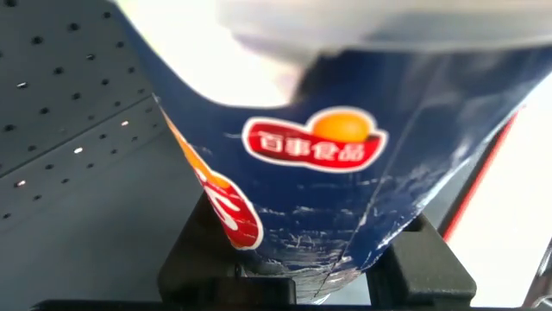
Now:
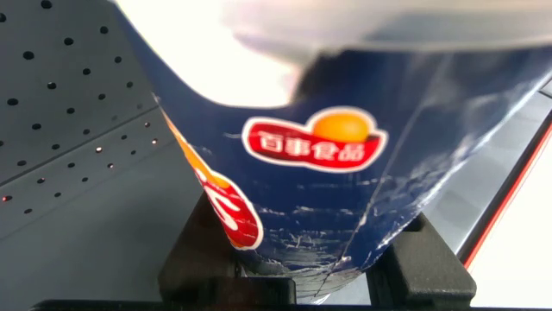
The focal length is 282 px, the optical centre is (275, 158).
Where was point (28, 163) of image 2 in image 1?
[4, 166]
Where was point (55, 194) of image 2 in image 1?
[35, 197]
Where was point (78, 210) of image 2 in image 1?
[61, 211]
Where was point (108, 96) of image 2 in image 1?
[83, 94]
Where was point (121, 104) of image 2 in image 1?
[97, 102]
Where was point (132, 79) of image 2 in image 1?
[108, 76]
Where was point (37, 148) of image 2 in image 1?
[11, 150]
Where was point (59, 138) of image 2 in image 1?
[36, 139]
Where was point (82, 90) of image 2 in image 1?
[54, 90]
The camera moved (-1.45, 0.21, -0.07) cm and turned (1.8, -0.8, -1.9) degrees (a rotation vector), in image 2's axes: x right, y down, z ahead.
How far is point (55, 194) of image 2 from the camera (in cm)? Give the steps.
Match in image 1: (35, 197)
Lens distortion: small
Corrected for the turn = (35, 197) rotated by (-1.8, 0.8, 1.9) degrees = (39, 198)
Disparity in x = 39 − 55 = -16 px
Pixels from centre = 39 − 275 = -236 px
Depth = (focal length × move right − pixels from centre × move ahead) / disparity = (282 × (-1.45) − (-236) × (-0.07)) / (-16) = (-408.9 − 16.52) / (-16) = -425.42 / (-16) = 26.6 cm
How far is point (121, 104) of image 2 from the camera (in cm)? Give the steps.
Match in image 1: (97, 102)
Lens distortion: small
Corrected for the turn = (97, 102) rotated by (-1.8, 0.8, 1.9) degrees = (105, 106)
Disparity in x = 105 − 121 = -16 px
Pixels from centre = 105 − 275 = -170 px
Depth = (focal length × move right − pixels from centre × move ahead) / disparity = (282 × (-1.45) − (-170) × (-0.07)) / (-16) = (-408.9 − 11.9) / (-16) = -420.8 / (-16) = 26.3 cm
